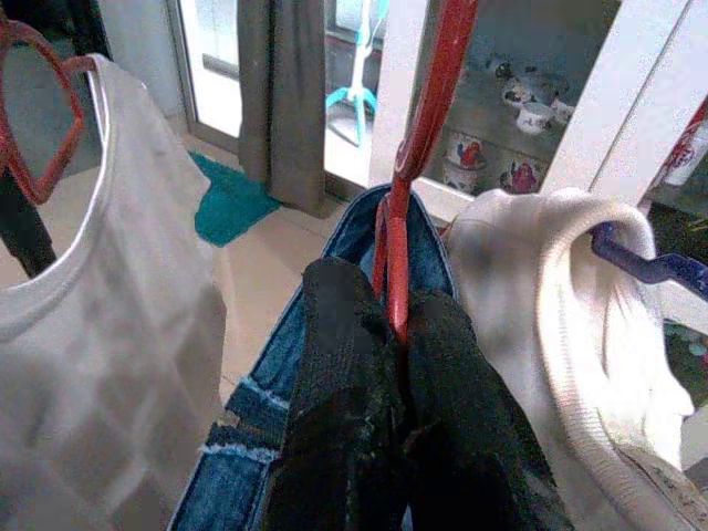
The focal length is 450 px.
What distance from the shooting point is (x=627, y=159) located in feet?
1.904

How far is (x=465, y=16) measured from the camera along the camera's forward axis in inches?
2.75

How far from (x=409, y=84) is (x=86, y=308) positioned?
0.601m

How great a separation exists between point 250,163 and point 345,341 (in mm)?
1318

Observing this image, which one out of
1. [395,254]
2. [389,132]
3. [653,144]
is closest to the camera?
[395,254]

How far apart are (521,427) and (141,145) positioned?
1.186ft

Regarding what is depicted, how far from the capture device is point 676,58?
1.643 feet

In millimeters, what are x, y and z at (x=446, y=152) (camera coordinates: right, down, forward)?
(172, -202, 837)

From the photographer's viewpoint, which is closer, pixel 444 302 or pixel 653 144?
pixel 444 302

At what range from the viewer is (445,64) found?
0.222 ft

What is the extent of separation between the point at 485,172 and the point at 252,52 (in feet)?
2.236

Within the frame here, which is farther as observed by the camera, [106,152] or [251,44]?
[251,44]

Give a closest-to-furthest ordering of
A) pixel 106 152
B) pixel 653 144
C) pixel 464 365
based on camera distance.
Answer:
pixel 464 365
pixel 106 152
pixel 653 144

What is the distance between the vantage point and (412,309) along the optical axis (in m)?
0.084

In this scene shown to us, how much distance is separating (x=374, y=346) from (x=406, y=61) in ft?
2.321

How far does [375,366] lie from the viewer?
6.6 cm

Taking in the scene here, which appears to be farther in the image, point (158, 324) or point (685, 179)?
point (685, 179)

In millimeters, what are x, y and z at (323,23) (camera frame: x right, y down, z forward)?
(-68, -538, 1020)

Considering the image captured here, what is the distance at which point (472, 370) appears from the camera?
2.61 inches

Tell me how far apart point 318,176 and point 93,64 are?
39.06 inches

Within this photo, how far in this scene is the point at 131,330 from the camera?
12.87 inches

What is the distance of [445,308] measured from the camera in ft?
0.272

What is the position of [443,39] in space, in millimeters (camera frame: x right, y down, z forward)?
(13, -33, 66)
